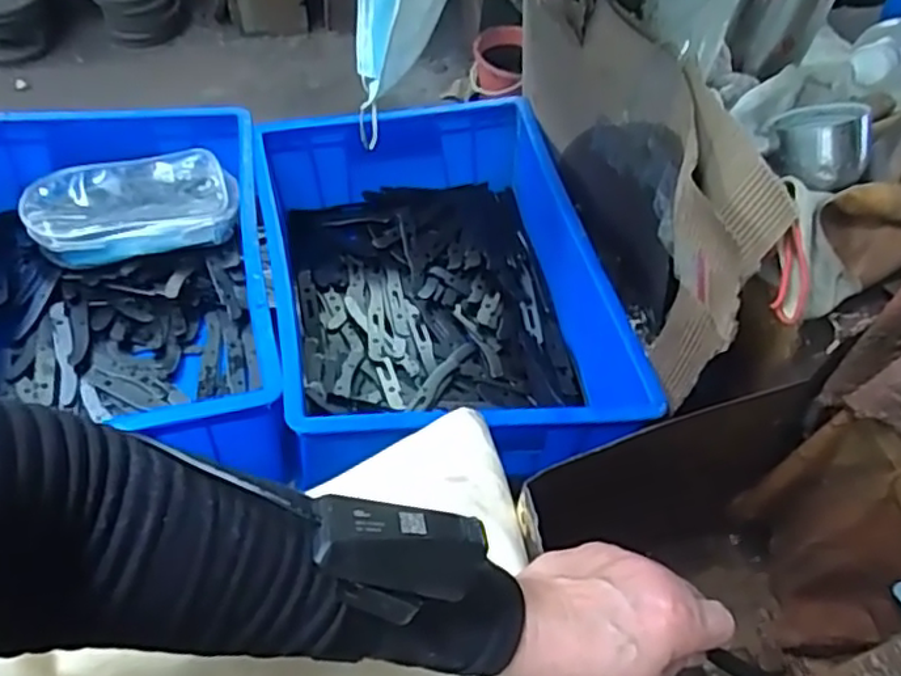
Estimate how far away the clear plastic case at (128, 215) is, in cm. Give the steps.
Opposite edges: (24, 228), (237, 188)
Real size ~ 22.4 cm
Size in pixels = sqrt((237 - 24)**2 + (228 - 188)**2) = 217 px
Focal length ~ 750 px
Depth = focal length * real size / size in pixels = 750 * 22.4 / 217 = 77.4 cm
